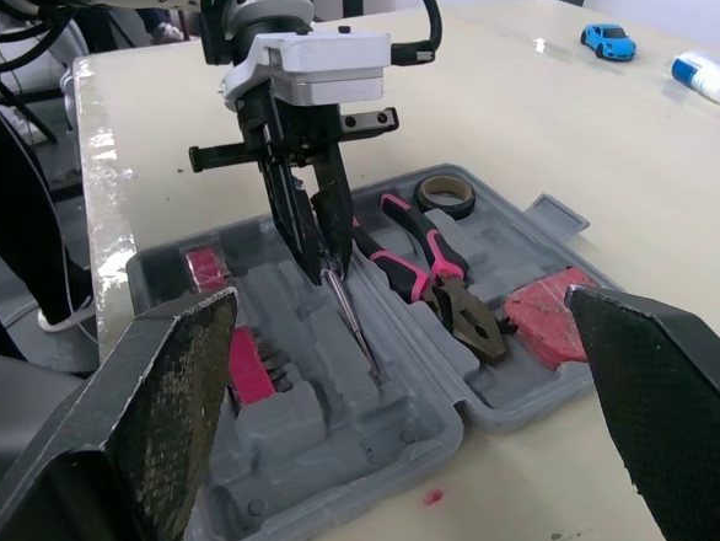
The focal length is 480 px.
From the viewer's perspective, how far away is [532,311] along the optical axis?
0.834ft

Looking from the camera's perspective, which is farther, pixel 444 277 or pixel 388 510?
pixel 444 277

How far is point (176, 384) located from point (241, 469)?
15.1 cm

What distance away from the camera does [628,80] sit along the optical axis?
0.569m

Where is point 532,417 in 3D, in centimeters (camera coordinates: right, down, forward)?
(7.7, 6.6, 21.5)

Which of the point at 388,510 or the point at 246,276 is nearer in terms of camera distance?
the point at 388,510

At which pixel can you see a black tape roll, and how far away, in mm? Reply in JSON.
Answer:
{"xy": [445, 197], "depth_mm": 355}

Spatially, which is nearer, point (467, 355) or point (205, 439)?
point (205, 439)

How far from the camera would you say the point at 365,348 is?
24.6cm

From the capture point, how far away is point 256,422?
0.213 m

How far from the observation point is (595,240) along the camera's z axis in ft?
1.102

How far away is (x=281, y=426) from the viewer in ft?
0.695

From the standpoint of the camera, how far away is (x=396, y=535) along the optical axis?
0.190m

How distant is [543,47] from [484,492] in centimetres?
64.7

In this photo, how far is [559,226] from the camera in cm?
30.5

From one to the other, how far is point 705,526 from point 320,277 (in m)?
0.214

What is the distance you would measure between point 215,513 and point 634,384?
0.166 meters

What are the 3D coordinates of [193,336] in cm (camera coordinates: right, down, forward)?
(-2.7, 1.1, 7.9)
